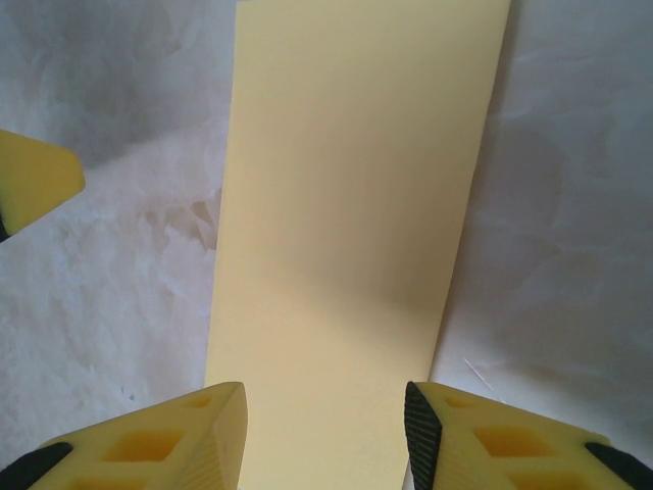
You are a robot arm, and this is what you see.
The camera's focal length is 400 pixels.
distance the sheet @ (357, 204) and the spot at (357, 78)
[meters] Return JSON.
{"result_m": 0.038}

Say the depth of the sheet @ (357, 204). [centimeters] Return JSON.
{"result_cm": 12.6}

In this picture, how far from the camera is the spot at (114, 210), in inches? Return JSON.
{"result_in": 8.2}

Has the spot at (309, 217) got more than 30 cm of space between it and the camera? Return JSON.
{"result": false}

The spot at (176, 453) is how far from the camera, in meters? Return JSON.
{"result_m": 0.061}

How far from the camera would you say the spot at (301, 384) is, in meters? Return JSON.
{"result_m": 0.146}

